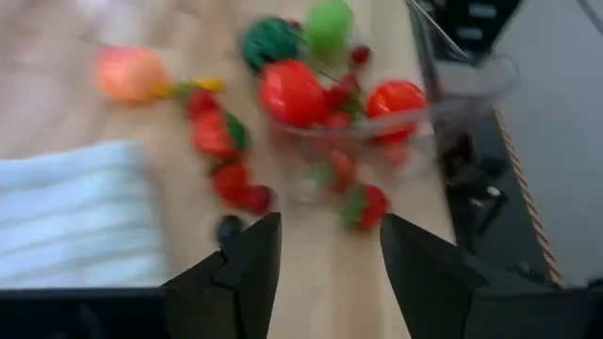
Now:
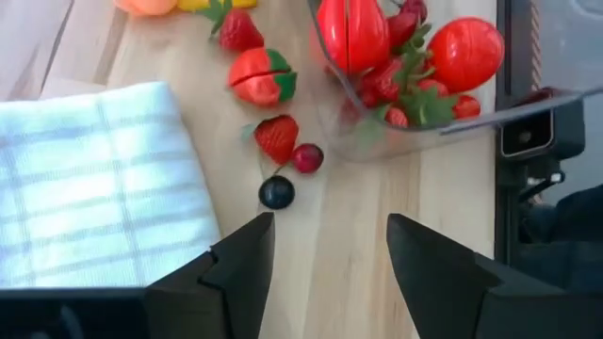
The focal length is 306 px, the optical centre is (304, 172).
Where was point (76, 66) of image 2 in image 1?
[67, 141]
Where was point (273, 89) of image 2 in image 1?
[228, 141]
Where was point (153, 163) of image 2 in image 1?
[113, 204]
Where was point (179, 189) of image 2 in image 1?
[134, 226]
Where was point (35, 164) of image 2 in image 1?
[5, 211]
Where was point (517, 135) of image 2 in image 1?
[451, 160]
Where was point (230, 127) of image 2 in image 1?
[193, 180]
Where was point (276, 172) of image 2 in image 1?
[232, 215]
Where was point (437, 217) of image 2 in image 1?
hidden
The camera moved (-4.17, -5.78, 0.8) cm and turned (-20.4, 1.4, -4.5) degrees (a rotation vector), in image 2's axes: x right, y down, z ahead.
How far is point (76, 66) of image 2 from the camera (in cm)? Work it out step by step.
Match in image 1: (67, 141)
Lens distortion: small
With the camera's turn undone = (67, 141) rotated by (20.4, -1.4, 4.5) degrees = (33, -3)
Shift in y = -3 - 66 = -69 px
Pixels from centre = -3 - 172 = -175 px
Depth = (focal length · move down - pixels from centre · move ahead) / shift = (306 · (-5.78) - (-175) · 0.8) / (-69) = (-1768.68 - (-140)) / (-69) = -1628.68 / (-69) = 23.6 cm
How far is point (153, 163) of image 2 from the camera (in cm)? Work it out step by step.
Match in image 1: (113, 204)
Lens distortion: small
With the camera's turn undone = (113, 204) rotated by (20.4, -1.4, 4.5) degrees = (98, 76)
Shift in y = 76 - 163 = -87 px
Pixels from centre = 76 - 172 = -96 px
Depth = (focal length · move down - pixels from centre · move ahead) / shift = (306 · (-5.78) - (-96) · 0.8) / (-87) = (-1768.68 - (-76.8)) / (-87) = -1691.88 / (-87) = 19.4 cm
